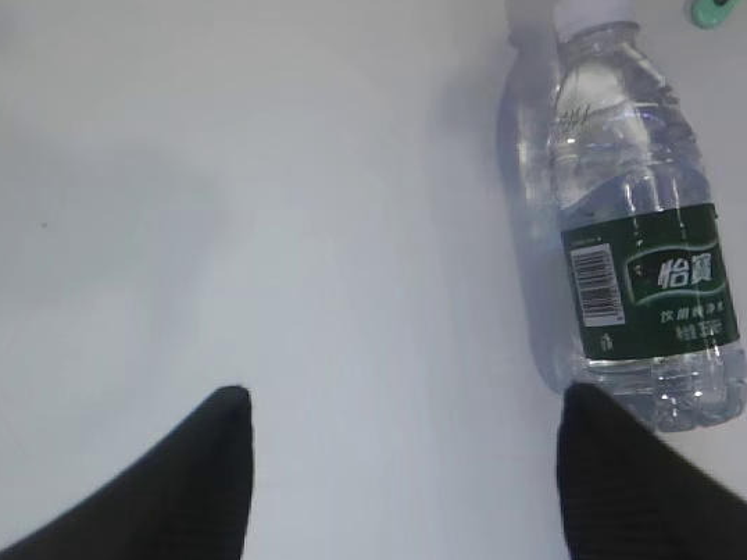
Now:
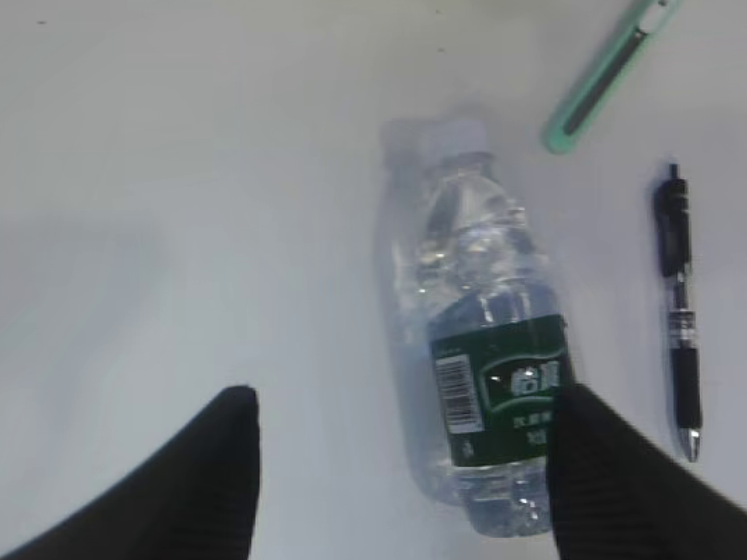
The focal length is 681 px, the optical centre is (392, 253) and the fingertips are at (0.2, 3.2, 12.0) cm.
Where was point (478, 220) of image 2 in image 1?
[620, 101]
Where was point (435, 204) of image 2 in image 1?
[569, 84]
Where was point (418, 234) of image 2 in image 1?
[549, 116]
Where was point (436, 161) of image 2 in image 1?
[571, 34]
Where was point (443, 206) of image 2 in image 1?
[578, 86]
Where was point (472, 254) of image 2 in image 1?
[613, 139]
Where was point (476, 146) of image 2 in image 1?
[619, 15]
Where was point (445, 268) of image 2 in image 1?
[579, 154]
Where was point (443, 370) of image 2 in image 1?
[580, 260]
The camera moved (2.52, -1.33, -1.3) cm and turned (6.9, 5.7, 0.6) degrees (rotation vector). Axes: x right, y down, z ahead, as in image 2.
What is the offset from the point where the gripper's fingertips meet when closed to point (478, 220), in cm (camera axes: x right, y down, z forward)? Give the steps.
Same point in image 1: (620, 101)
Lens distortion: small
Corrected for the turn = (620, 101) rotated by (-6.9, -5.7, -0.6) degrees = (542, 186)
Disparity in x = 542 - 478 = 64 px
Pixels from centre = 542 - 392 = 150 px
Depth = (focal length * move right - pixels from centre * move ahead) / disparity = (681 * 2.52 - 150 * (-1.3)) / 64 = (1716.12 - (-195)) / 64 = 1911.12 / 64 = 29.9 cm
Right of the camera = (x - centre x) * depth / focal length = (478 - 392) * 29.9 / 681 = 3.8 cm
Down from the camera = (y - centre y) * depth / focal length = (220 - 253) * 29.9 / 681 = -1.4 cm
From the fingertips = (right, down, depth) - fingertips = (3.8, -1.4, 29.9) - (0.2, 3.2, 12.0) = (3.6, -4.6, 17.9) cm
Between the fingers? no
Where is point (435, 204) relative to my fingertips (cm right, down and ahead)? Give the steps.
Same point in image 1: (569, 84)
Lens distortion: small
Corrected for the turn = (569, 84) rotated by (-6.9, -5.7, -0.6) degrees = (494, 170)
Disparity in x = 494 - 435 = 59 px
Pixels from centre = 494 - 392 = 102 px
Depth = (focal length * move right - pixels from centre * move ahead) / disparity = (681 * 2.52 - 102 * (-1.3)) / 59 = (1716.12 - (-132.6)) / 59 = 1848.72 / 59 = 31.3 cm
Right of the camera = (x - centre x) * depth / focal length = (435 - 392) * 31.3 / 681 = 2.0 cm
Down from the camera = (y - centre y) * depth / focal length = (204 - 253) * 31.3 / 681 = -2.3 cm
From the fingertips = (right, down, depth) - fingertips = (2.0, -2.3, 31.3) - (0.2, 3.2, 12.0) = (1.8, -5.5, 19.3) cm
Between the fingers? no
